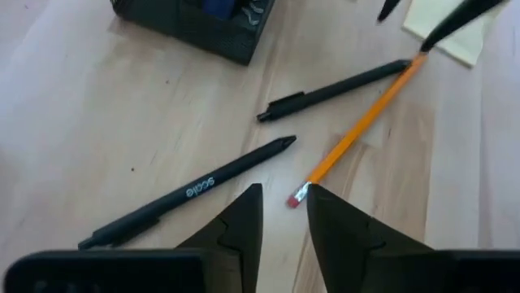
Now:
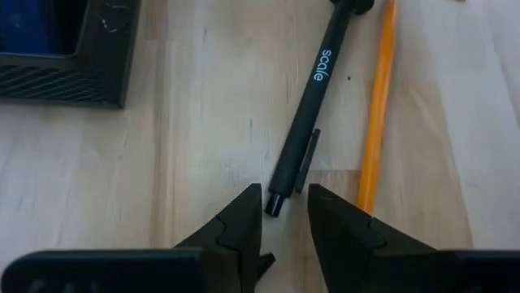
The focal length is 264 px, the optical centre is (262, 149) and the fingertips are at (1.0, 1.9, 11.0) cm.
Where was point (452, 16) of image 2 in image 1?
[460, 75]
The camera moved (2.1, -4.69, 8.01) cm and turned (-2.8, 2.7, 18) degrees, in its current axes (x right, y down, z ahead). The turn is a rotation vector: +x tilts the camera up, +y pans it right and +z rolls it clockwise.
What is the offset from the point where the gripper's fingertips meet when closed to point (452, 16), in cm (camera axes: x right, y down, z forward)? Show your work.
In image 1: (460, 75)
Lens distortion: small
Corrected for the turn = (460, 75) rotated by (2.8, -2.7, -18) degrees = (411, 8)
Disparity in x = 411 − 452 = -41 px
Pixels from centre = 411 − 262 = 149 px
Depth = (focal length × move right − pixels from centre × move ahead) / disparity = (264 × 2.1 − 149 × 8.01) / (-41) = (554.4 − 1193.49) / (-41) = -639.09 / (-41) = 15.6 cm
Right of the camera ≈ 11.5 cm
Down from the camera ≈ -8.0 cm
Offset = (right, down, depth) − fingertips = (11.5, -8.0, 15.6) − (1.0, 1.9, 11.0) = (10.5, -9.9, 4.6) cm
Between the fingers? no
